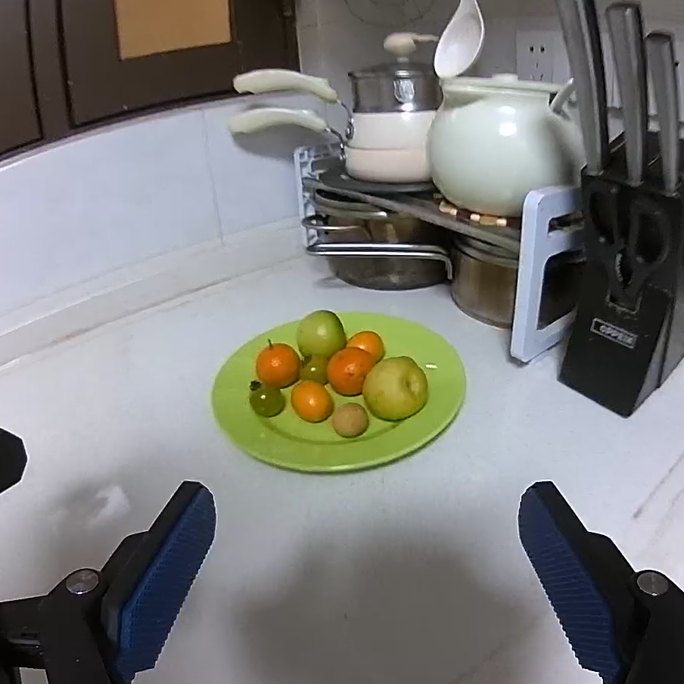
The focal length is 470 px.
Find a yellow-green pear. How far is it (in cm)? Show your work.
Position in the image: (395, 387)
Endpoints: (362, 388), (428, 388)
Size in the image = 428 − 362 = 66 px
Actual size ≈ 5.2 cm
Distance = focal length × actual size / size in the image = 470 × 5.2 / 66 = 37.0 cm
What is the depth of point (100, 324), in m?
0.565
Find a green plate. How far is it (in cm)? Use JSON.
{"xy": [436, 411], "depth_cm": 36.7}
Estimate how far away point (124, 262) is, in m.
0.567
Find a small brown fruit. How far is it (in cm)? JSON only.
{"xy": [349, 419], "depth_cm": 35.6}
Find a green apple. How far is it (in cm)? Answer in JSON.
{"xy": [321, 332], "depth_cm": 42.9}
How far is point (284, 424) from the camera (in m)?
0.380
